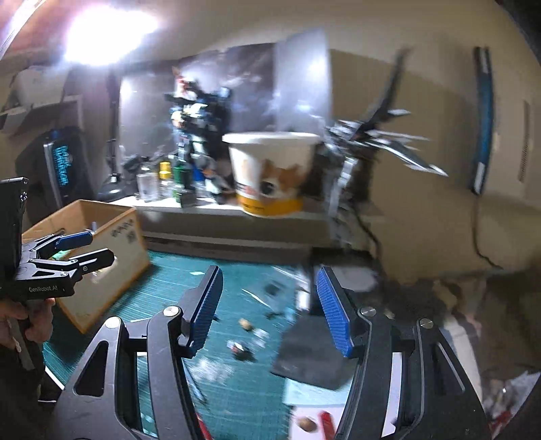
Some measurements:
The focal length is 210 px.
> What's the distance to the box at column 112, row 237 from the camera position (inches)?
13.2
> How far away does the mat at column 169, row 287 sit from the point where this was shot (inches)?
15.7
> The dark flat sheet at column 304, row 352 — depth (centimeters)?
25.0
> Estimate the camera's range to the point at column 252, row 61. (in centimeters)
42.0
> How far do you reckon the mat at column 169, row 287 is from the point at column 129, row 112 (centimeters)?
46.7
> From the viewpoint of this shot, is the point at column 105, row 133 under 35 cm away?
no
